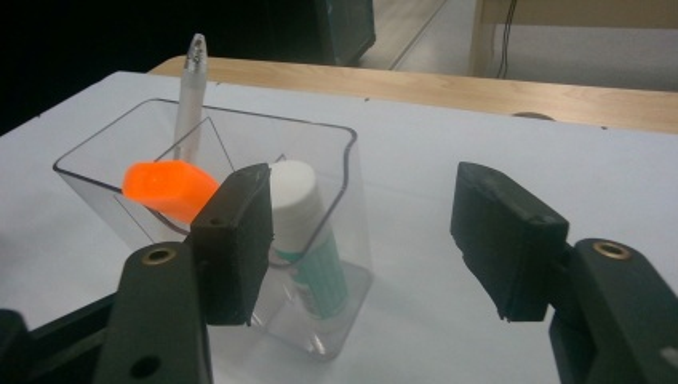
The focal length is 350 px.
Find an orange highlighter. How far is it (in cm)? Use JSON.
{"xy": [168, 186], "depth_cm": 11.6}
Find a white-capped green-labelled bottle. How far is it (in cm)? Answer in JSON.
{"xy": [317, 271], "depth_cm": 13.1}
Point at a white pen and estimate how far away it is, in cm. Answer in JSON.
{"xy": [194, 77], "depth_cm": 16.1}
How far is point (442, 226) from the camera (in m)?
0.23
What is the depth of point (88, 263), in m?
0.25
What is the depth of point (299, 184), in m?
0.13
